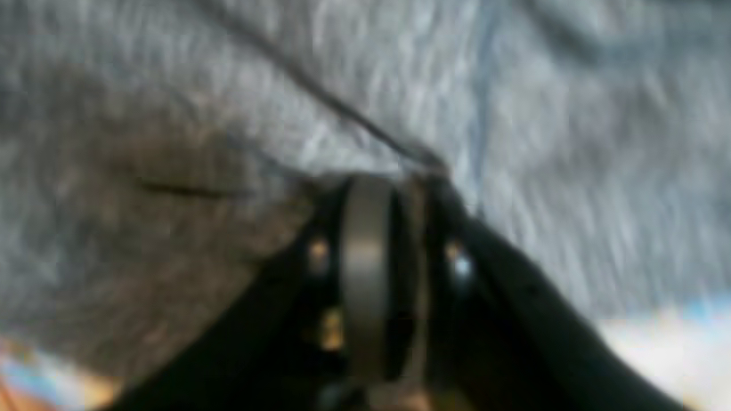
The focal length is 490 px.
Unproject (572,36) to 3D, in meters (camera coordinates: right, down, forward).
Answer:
(0.047, -0.039, 0.111)

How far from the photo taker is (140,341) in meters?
0.12

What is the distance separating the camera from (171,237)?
11.7 cm

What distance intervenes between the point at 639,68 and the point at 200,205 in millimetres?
105

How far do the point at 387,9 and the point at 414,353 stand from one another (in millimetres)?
76

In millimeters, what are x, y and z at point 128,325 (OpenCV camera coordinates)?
(-55, 28, 117)

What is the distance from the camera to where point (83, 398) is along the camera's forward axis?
0.12m

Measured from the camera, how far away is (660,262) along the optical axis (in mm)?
102

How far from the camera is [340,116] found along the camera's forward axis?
0.11m

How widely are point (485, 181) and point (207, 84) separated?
67 millimetres

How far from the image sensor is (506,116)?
110mm

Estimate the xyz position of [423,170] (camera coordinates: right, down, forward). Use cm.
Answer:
(1.3, -0.8, 11.0)

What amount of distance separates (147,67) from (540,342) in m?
0.10

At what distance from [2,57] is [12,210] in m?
0.04

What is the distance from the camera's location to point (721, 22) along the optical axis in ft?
0.35

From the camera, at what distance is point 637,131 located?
10.7cm

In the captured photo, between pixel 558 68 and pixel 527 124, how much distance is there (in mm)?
15

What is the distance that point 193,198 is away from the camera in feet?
0.38
